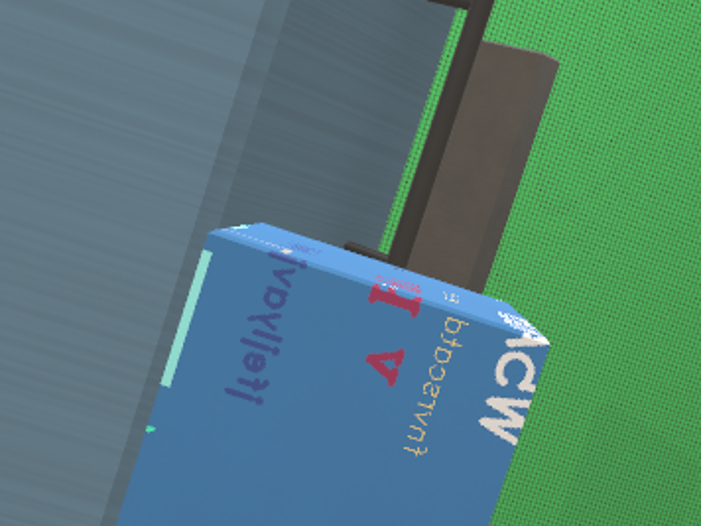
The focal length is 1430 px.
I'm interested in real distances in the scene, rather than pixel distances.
Q: Distance from the point at (359, 424) to the point at (127, 337)?
A: They're about 19.7 cm apart.
Q: Give an estimate of the distance between the point at (245, 219) and the point at (127, 503).
A: ~39.0 cm
Q: Let me know the depth of the point at (463, 272).
A: Maybe 244.4 cm.
Q: Which would the camera see as farther away: the point at (127, 337) or the point at (245, 219)?
A: The point at (245, 219) lies farther out.
Q: Next, the distance between the point at (40, 97) and the point at (463, 272).
A: Somewhere around 203.0 cm.
